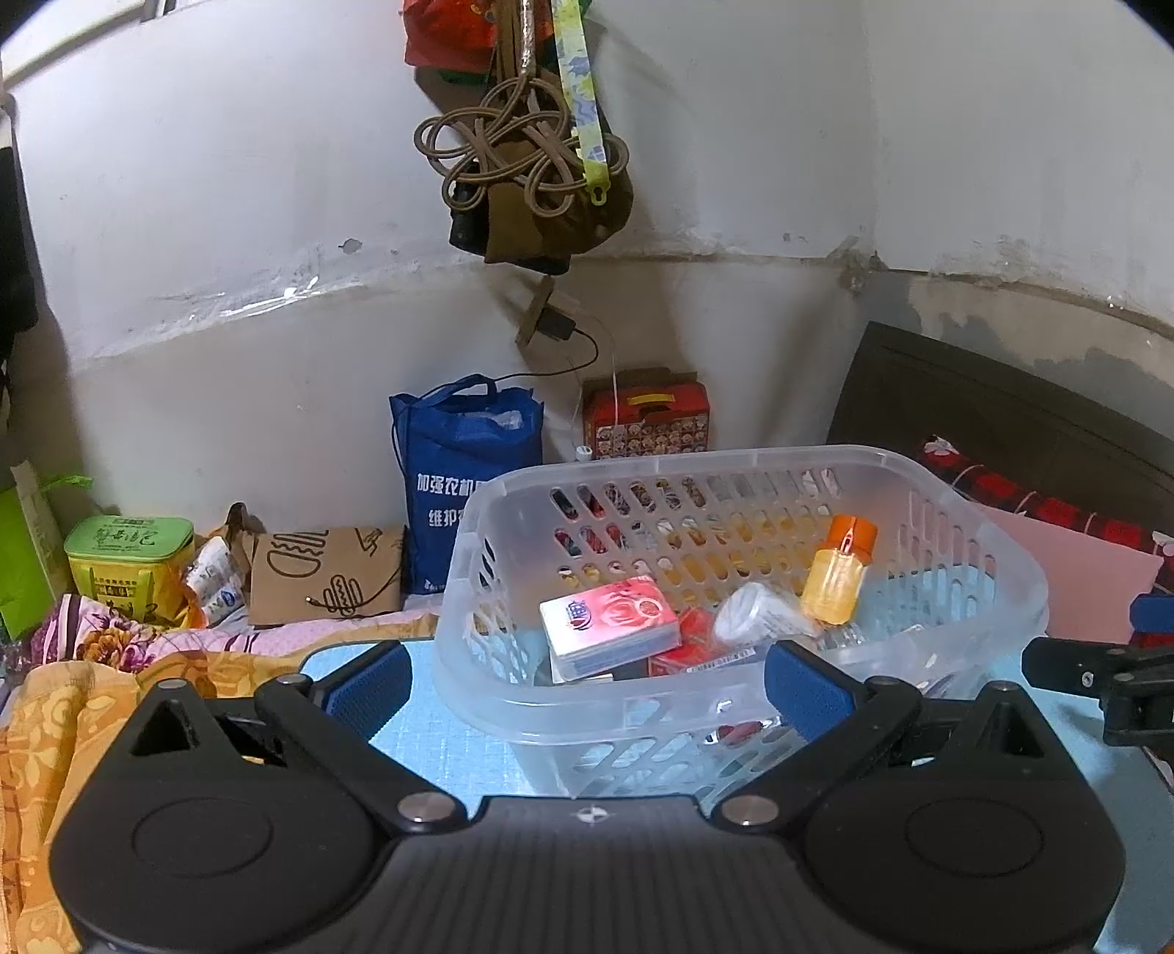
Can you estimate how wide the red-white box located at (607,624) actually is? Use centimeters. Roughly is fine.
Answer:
Best guess: 8 cm.
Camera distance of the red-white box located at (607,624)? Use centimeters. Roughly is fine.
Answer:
The red-white box located at (607,624) sits about 31 cm away.
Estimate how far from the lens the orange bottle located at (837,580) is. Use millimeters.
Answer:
Looks like 318 mm.
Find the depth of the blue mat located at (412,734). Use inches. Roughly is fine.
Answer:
It's about 13 in away.
